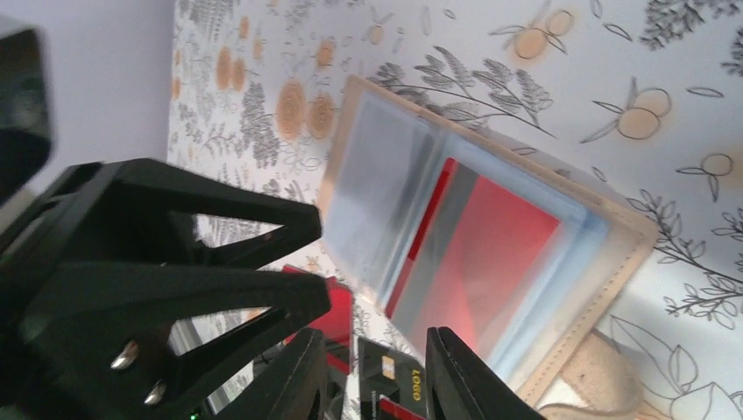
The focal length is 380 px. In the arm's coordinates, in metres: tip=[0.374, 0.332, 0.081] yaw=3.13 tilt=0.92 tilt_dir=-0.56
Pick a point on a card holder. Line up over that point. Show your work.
Card holder: pixel (574, 258)
Going straight down, the gripper lands at: (512, 303)
Error right in the image ≈ 0.019 m
Error up in the image ≈ 0.018 m
Image right, in the arm's axes = (cos(yaw), sin(yaw)) = (cos(3.13), sin(3.13)) = (-1.000, 0.012)
Image up, in the arm's axes = (-sin(yaw), cos(yaw)) = (-0.012, -1.000)
Move = error right × image right + error up × image up = 0.019 × (-1.000, 0.012) + 0.018 × (-0.012, -1.000) = (-0.019, -0.018) m
Goal = tip + move = (0.374, 0.332) + (-0.019, -0.018) = (0.355, 0.314) m
Distance to move = √((-0.019)² + (-0.018)²) = 0.026 m
Lined up before the move (within 0.02 m)? 0.026 ≥ 0.02, so no
